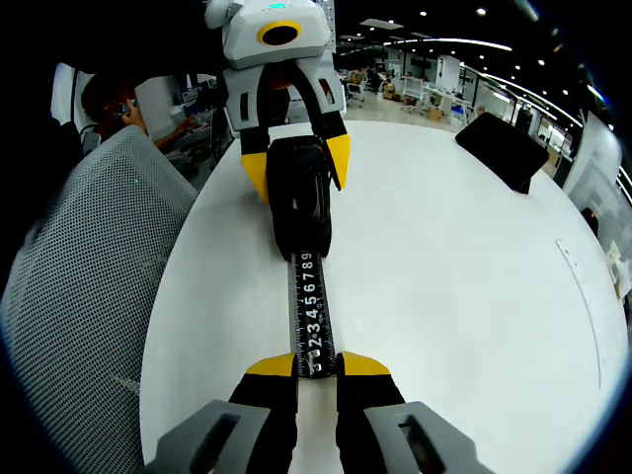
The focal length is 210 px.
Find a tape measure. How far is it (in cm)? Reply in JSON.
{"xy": [314, 350], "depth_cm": 11.5}
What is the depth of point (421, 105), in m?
2.91
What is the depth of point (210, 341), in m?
0.14
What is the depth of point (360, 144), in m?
0.34
